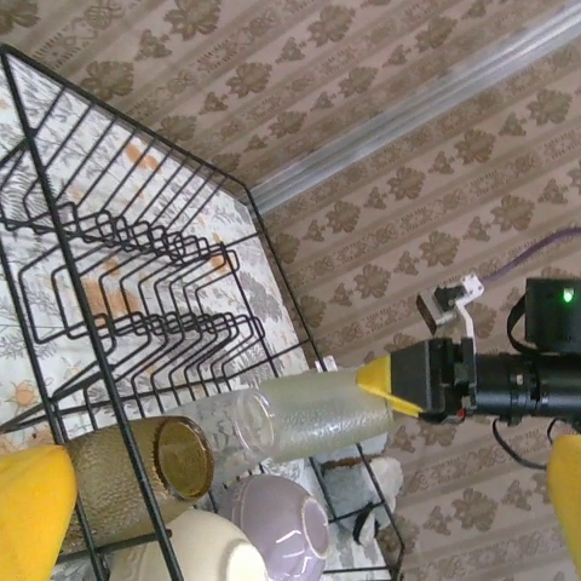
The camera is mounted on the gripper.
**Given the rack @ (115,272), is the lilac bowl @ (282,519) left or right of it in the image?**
Right

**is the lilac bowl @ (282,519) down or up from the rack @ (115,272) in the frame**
Down

